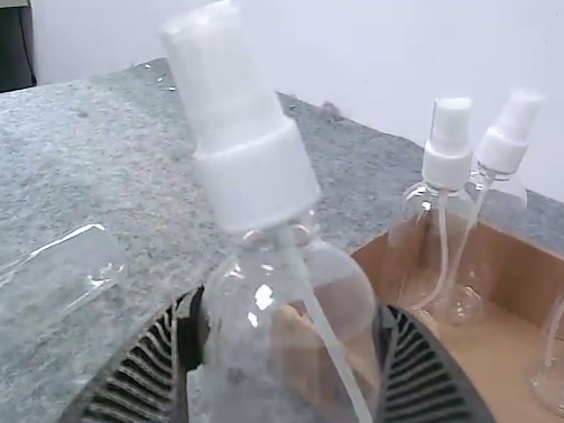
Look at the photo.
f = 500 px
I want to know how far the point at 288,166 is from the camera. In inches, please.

4.1

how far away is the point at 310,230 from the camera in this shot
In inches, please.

4.5

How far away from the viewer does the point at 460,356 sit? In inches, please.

11.4

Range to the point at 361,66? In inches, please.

22.5

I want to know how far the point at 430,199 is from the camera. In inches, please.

9.8

